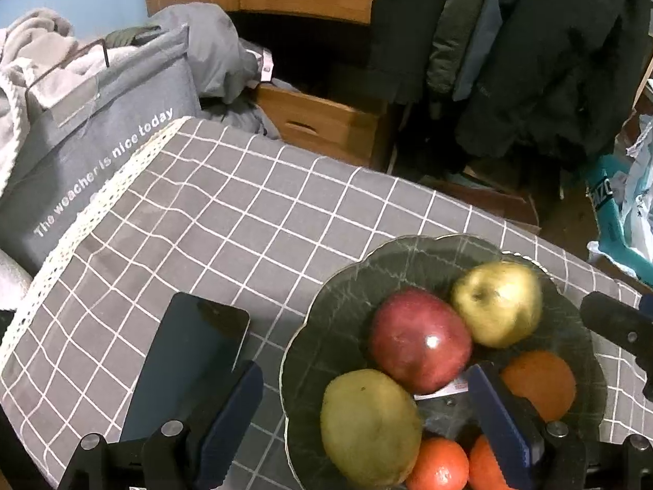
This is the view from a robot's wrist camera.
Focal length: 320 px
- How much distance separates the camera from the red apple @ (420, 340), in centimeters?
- 18.5 cm
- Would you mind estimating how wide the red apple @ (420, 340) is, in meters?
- 0.066 m
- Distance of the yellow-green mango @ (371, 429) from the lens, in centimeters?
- 16.1 cm
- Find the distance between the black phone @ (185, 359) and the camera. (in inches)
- 8.2 in
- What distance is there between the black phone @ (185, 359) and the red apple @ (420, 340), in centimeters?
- 17.3 cm
